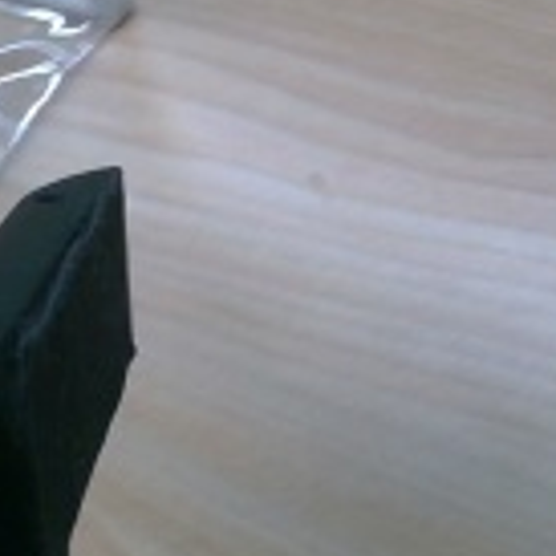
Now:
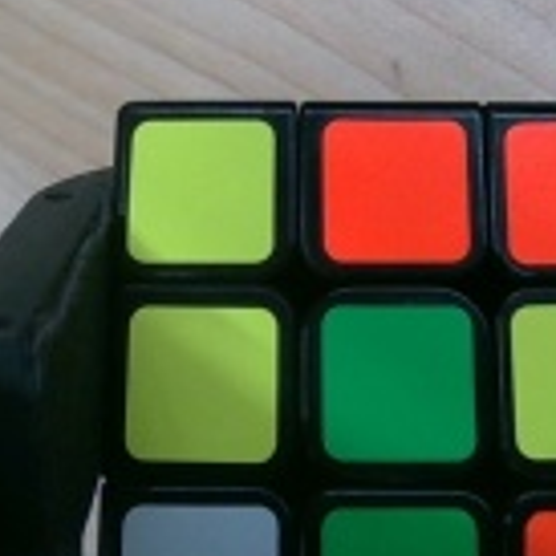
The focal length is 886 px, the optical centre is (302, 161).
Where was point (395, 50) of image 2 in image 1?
[313, 168]
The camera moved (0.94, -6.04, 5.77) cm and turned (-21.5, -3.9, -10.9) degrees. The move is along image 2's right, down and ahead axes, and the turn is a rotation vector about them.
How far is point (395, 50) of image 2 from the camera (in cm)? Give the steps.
Same point in image 1: (313, 168)
Lens distortion: small
Without the rotation = (313, 168) rotated by (21.5, 3.9, 10.9) degrees = (409, -170)
Parallax in y = -170 - 50 = -220 px
Pixels from centre = -170 - 161 = -331 px
Depth = (focal length · move down - pixels from centre · move ahead) / parallax = (886 · (-6.04) - (-331) · 5.77) / (-220) = (-5351.44 - (-1909.87)) / (-220) = -3441.57 / (-220) = 15.6 cm
